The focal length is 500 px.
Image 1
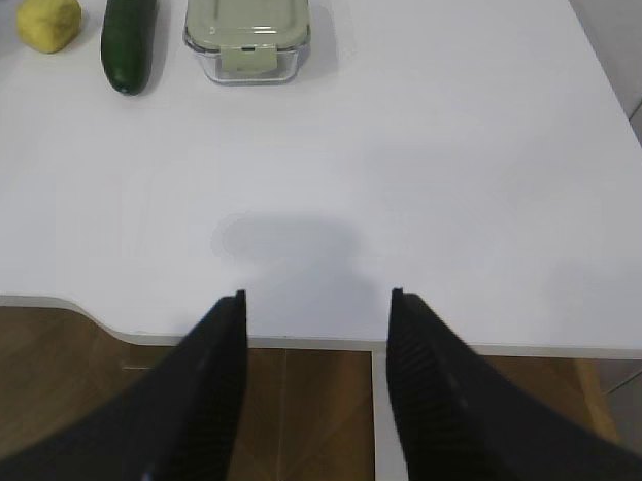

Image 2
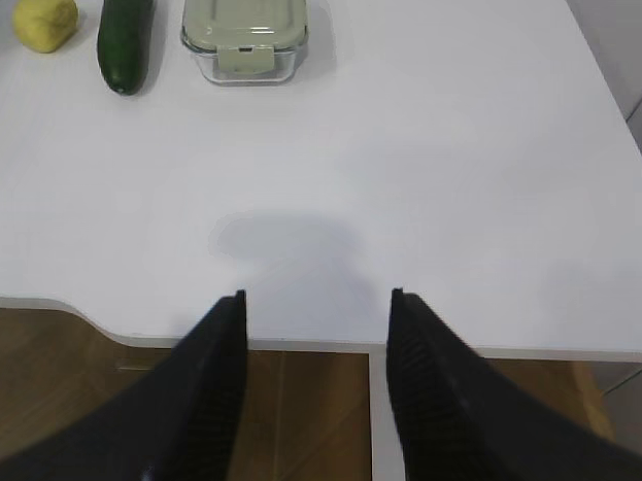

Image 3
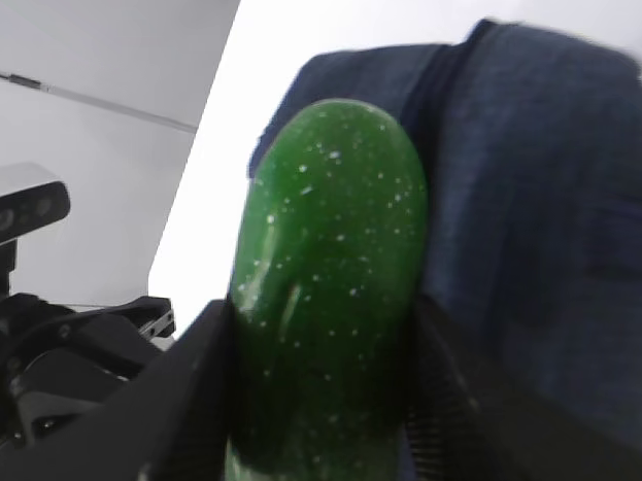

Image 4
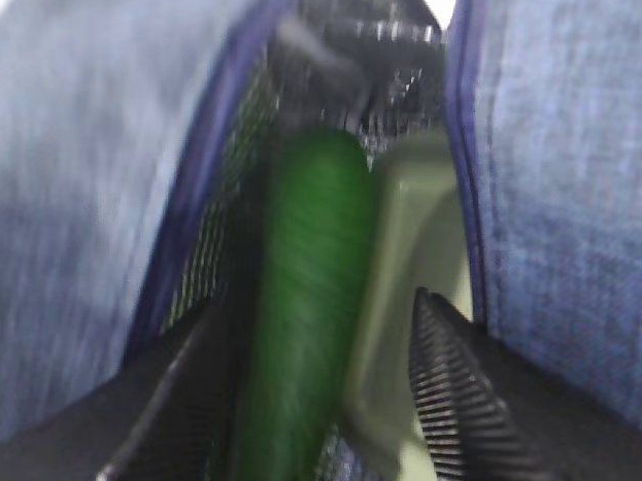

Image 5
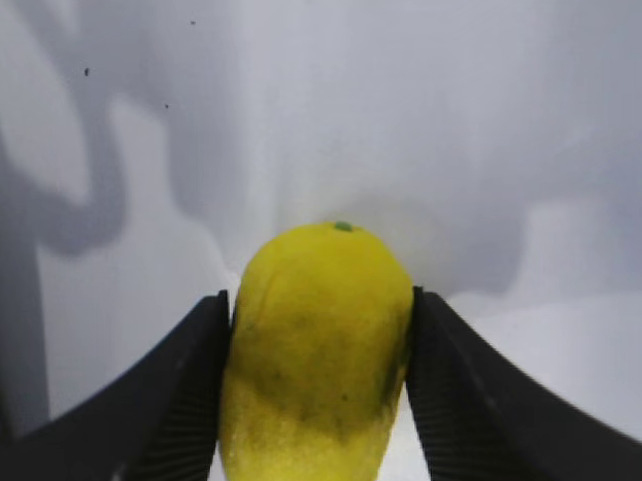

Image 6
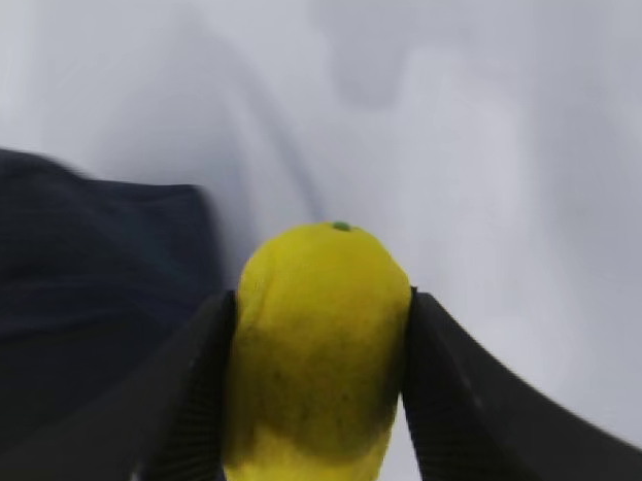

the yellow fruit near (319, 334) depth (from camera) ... 10.0 centimetres
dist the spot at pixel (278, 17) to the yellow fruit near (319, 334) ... 28.4 centimetres
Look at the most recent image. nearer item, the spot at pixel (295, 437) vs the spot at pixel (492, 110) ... The spot at pixel (295, 437)
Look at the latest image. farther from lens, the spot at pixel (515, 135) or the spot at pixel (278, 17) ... The spot at pixel (278, 17)
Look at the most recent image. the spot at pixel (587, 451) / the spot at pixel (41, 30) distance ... 45.7 centimetres
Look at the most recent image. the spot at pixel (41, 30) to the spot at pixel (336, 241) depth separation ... 28.4 centimetres
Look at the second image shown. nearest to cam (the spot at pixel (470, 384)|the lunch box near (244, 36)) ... The spot at pixel (470, 384)
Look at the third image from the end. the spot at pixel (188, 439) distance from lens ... 9.1 centimetres
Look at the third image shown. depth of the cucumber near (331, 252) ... 9.7 centimetres
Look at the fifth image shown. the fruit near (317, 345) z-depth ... 10.2 centimetres
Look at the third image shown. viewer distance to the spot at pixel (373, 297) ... 9.9 centimetres
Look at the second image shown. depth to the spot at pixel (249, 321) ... 33.3 centimetres
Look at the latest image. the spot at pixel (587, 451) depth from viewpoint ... 6.3 centimetres
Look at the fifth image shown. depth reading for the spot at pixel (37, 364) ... 18.2 centimetres
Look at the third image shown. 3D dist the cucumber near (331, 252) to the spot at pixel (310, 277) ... 0.6 centimetres
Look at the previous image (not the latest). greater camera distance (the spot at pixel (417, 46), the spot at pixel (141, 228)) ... The spot at pixel (141, 228)
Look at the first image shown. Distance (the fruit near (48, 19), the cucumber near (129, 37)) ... 7.8 centimetres
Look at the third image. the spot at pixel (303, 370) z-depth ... 9.9 centimetres
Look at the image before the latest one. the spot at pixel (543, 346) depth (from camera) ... 13.6 centimetres
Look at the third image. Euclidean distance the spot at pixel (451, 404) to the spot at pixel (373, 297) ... 2.7 centimetres
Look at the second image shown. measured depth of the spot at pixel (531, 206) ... 39.3 centimetres
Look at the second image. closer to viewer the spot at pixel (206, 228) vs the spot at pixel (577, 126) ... The spot at pixel (206, 228)
